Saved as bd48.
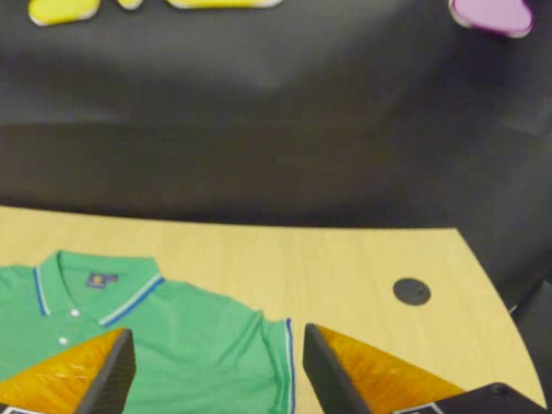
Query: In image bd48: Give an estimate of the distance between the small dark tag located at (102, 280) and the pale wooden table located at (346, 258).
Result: 331 millimetres
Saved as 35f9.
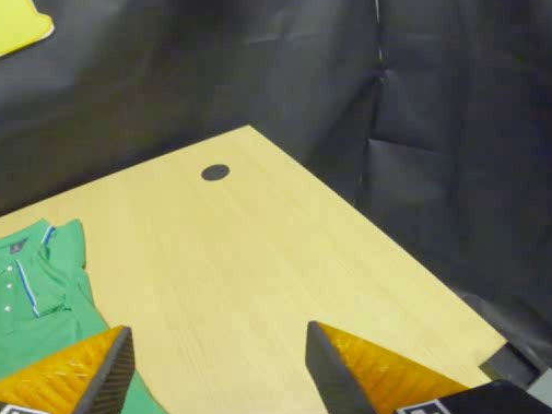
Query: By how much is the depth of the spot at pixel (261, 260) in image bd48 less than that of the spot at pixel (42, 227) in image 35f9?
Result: 73 millimetres
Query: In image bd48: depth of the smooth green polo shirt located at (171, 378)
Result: 288 millimetres
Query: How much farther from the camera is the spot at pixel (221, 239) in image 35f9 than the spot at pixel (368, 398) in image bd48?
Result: 388 millimetres
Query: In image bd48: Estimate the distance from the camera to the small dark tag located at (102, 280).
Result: 404 millimetres
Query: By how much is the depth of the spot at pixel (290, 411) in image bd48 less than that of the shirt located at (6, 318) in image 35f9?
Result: 95 millimetres
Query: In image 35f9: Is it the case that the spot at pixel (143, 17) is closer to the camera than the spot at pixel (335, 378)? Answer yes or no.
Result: no
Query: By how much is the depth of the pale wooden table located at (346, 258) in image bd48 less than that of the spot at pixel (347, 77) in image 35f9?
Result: 309 millimetres
